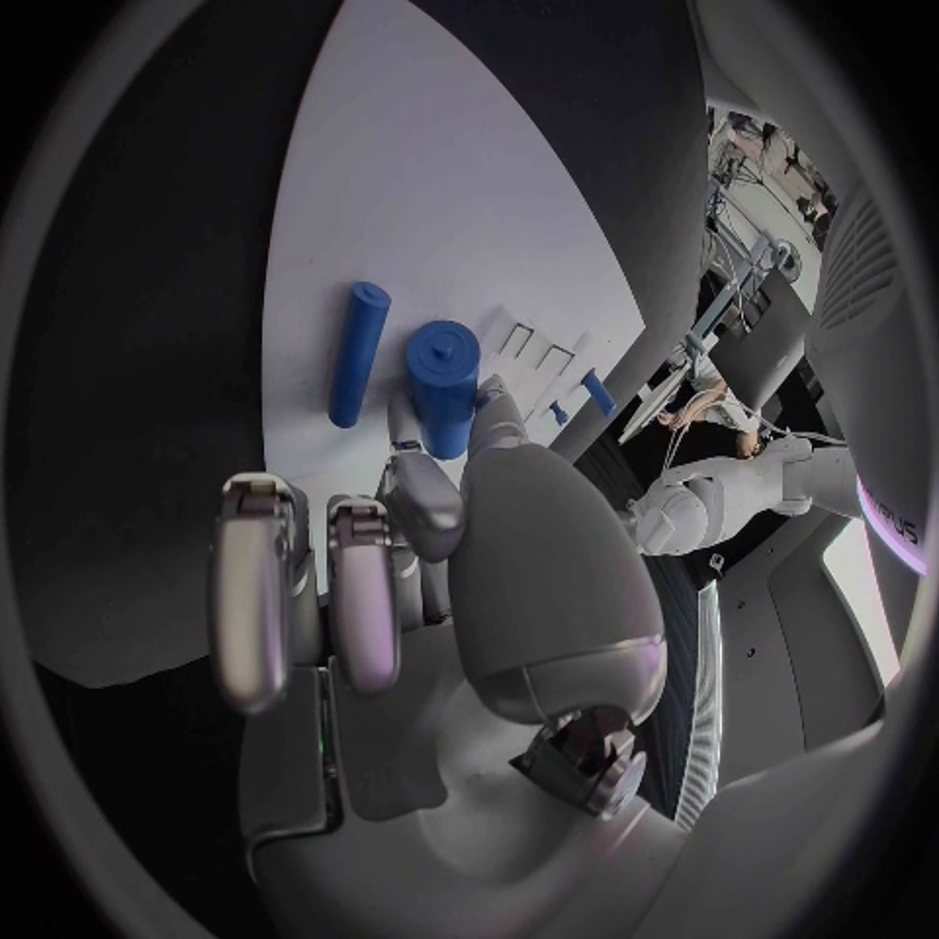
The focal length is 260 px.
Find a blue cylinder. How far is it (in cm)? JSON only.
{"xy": [441, 357], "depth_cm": 10.7}
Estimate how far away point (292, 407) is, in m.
0.103
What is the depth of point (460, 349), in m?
0.110
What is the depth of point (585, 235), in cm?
12.5
